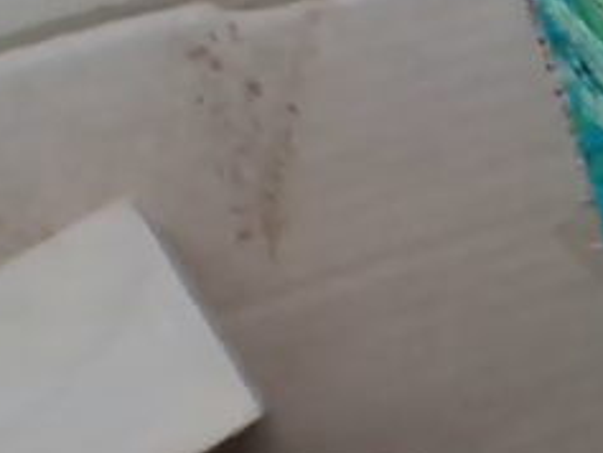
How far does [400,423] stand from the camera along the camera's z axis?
31.6 cm

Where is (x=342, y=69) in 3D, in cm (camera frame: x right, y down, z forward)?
(1.1, -4.4, 32.5)

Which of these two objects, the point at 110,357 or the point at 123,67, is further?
the point at 123,67

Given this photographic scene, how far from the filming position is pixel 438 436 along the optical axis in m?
0.317

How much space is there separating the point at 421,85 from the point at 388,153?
2.2cm

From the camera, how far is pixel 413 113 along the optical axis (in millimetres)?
325

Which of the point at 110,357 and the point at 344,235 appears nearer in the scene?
the point at 110,357

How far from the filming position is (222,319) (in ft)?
1.039

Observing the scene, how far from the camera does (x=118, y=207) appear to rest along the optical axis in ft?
0.854

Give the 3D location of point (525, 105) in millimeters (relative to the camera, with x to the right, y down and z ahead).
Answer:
(64, -34, 327)

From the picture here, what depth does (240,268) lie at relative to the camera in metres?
0.318

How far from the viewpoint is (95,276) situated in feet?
0.843

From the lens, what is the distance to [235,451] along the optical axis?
0.314 meters

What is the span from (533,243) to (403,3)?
0.077 m

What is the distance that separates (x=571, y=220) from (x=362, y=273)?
62 mm

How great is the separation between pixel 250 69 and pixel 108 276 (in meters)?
0.090

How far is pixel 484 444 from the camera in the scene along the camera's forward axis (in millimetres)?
317

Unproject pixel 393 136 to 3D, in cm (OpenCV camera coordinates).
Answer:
(2.6, -2.5, 32.4)

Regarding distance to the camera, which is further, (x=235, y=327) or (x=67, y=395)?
(x=235, y=327)

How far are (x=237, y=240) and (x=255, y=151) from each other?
2.5 cm

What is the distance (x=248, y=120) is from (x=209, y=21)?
1.15 inches
